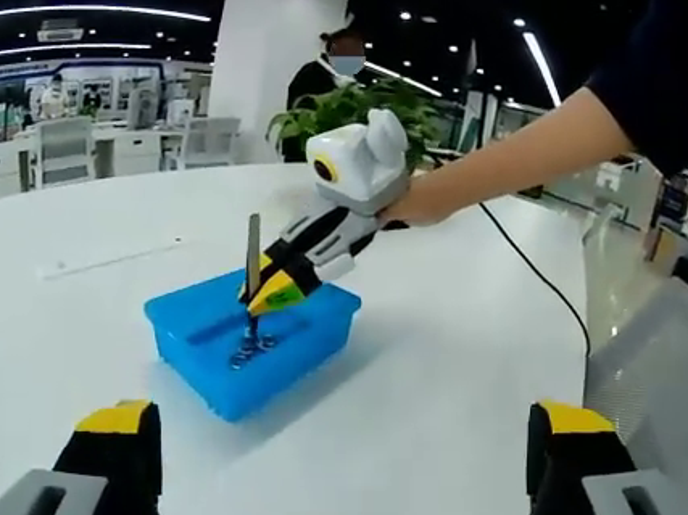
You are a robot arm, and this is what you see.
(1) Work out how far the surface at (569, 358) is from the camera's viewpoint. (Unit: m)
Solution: That's 0.35 m.
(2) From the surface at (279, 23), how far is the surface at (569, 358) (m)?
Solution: That's roughly 3.51 m.
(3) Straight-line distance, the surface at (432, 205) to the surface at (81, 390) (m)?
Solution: approx 0.35 m
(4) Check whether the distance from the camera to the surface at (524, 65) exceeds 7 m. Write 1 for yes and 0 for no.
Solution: 0
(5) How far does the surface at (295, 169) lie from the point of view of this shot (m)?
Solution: 1.30 m, roughly.
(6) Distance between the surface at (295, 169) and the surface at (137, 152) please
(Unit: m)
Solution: Roughly 1.73 m.
